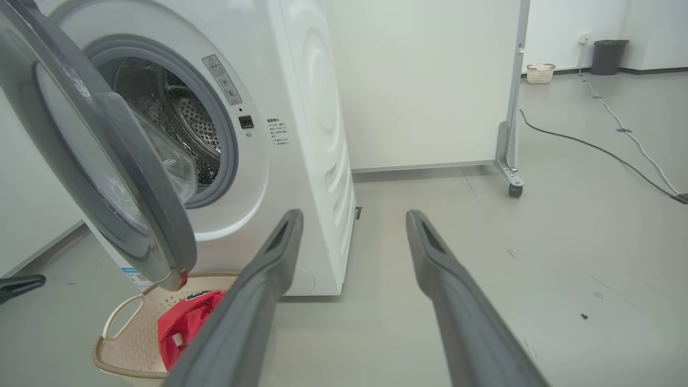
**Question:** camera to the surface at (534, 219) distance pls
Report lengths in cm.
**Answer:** 77.8 cm.

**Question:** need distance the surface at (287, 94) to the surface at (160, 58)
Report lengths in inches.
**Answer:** 7.9 in.

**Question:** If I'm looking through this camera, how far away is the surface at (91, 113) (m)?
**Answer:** 0.232 m.

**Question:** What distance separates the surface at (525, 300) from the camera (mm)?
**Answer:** 565 mm.

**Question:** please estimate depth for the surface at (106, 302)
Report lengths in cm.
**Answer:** 78.5 cm.

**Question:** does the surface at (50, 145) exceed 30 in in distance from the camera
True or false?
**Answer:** False.

